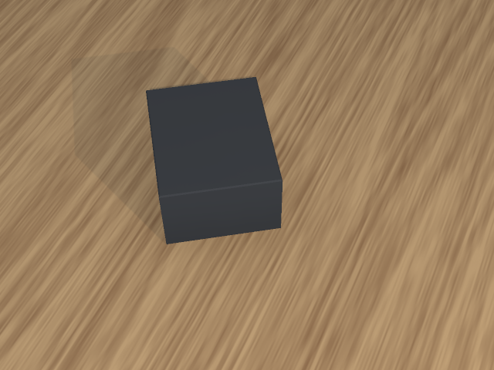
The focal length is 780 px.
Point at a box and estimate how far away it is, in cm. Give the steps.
Pixel: (214, 160)
Edges: (205, 83), (227, 235)
Span in pixels = sqrt((227 - 205)**2 + (235 - 83)**2) = 154 px
Physical span ~ 9.6 cm
Depth = focal length * physical span / span in pixels = 780 * 9.6 / 154 = 48.6 cm
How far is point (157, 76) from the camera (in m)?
0.555
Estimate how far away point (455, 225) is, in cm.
46.9
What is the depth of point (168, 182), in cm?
43.3
